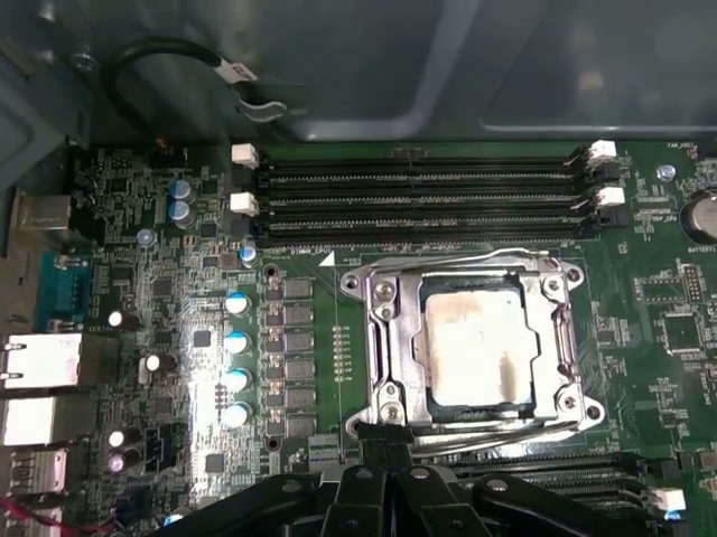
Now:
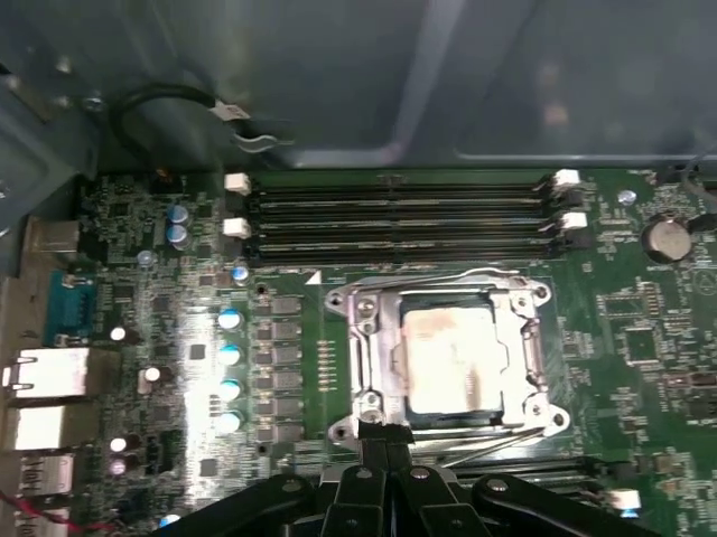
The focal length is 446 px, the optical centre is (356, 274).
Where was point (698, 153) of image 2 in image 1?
out of view
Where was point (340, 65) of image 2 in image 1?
[360, 16]
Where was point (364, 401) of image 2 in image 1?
[383, 392]
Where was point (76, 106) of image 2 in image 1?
[64, 63]
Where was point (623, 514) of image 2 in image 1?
[665, 515]
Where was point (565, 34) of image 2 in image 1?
out of view
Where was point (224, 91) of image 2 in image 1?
[229, 47]
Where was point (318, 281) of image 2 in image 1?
[332, 262]
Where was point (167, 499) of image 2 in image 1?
[170, 497]
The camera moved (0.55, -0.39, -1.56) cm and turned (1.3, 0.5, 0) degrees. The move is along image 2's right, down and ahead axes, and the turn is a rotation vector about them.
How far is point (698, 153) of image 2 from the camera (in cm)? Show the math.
Same point in image 1: out of view, so can't triangulate
Depth by eye ~ 21.8 cm
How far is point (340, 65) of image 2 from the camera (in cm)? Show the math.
Same point in image 1: (360, 16)
Lens distortion: small
With the camera's turn undone = (360, 16) rotated by (-1.3, -0.5, 0) degrees = (356, 29)
Disparity in y = 29 - 65 = -36 px
Pixels from centre = 29 - 274 = -245 px
Depth = (focal length * move down - pixels from centre * move ahead) / disparity = (446 * (-0.39) - (-245) * (-1.56)) / (-36) = (-173.94 - 382.2) / (-36) = -556.14 / (-36) = 15.4 cm
